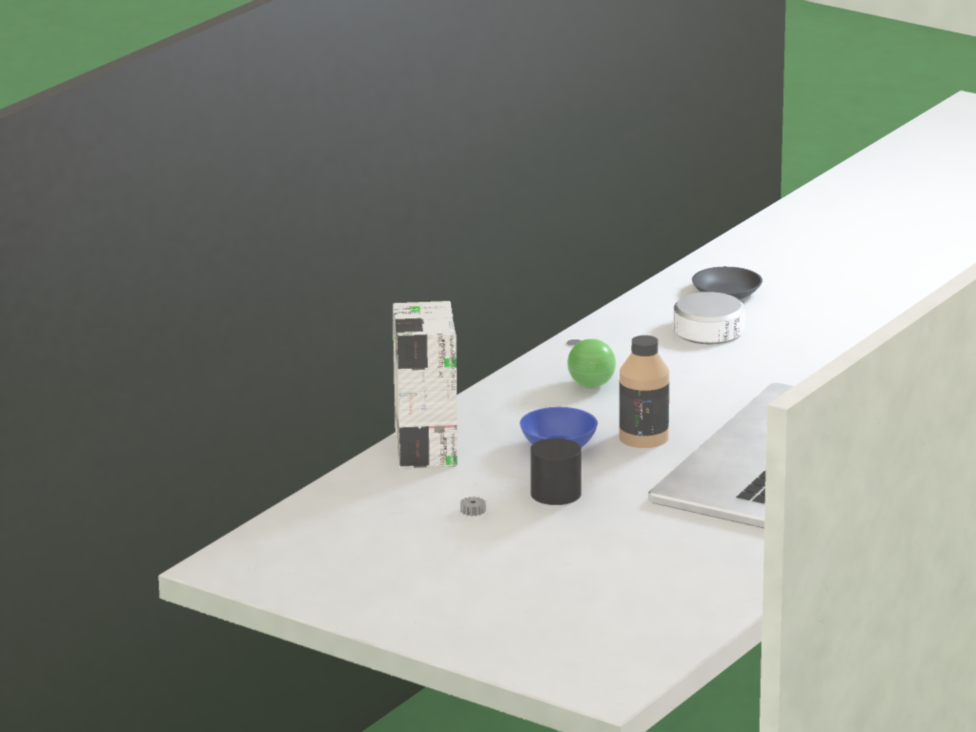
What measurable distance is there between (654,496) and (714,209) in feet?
4.424

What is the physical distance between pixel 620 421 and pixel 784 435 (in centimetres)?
82.9

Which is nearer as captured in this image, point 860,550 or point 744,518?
point 860,550

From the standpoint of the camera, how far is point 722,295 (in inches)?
170.83

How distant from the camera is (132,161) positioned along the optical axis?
4046 mm

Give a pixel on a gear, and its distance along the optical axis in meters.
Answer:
[473,506], 3.880 meters

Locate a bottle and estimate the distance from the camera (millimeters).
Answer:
(644, 396), 4008 millimeters

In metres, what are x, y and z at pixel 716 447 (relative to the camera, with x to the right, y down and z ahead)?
(0.253, 0.090, 4.006)

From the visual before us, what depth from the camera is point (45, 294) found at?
3.971m

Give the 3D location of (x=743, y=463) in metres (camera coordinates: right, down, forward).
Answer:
(0.280, 0.107, 3.967)

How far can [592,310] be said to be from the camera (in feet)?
16.297

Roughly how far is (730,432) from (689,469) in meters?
0.107

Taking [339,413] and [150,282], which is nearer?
[150,282]

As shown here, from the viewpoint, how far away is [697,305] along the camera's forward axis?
4313 millimetres

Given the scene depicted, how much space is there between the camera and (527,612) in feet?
12.076

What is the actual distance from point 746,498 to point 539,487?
0.730 feet

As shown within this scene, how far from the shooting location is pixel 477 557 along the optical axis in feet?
12.450

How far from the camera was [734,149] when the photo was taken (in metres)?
5.199

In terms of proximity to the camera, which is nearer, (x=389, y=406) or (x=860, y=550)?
(x=860, y=550)
